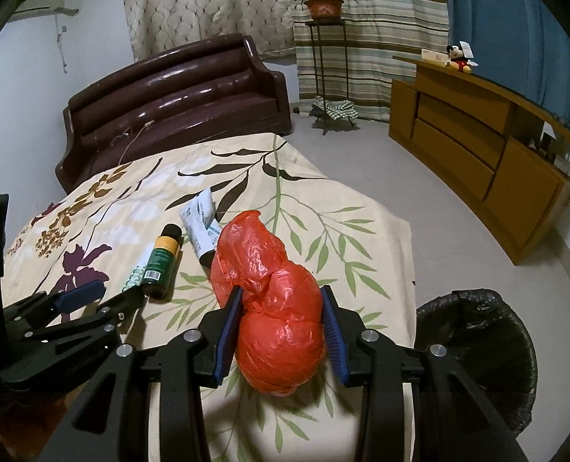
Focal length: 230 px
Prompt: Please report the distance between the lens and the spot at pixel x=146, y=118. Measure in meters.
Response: Estimated at 1.524m.

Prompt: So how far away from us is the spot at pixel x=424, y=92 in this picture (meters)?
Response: About 1.004m.

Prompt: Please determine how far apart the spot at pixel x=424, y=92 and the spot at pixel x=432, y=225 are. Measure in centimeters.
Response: They're about 79.8cm apart.

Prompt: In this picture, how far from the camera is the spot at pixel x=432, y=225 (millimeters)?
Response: Estimated at 954mm.

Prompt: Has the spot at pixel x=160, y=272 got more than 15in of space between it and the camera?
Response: no

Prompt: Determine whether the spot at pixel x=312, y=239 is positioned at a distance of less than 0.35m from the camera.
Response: yes

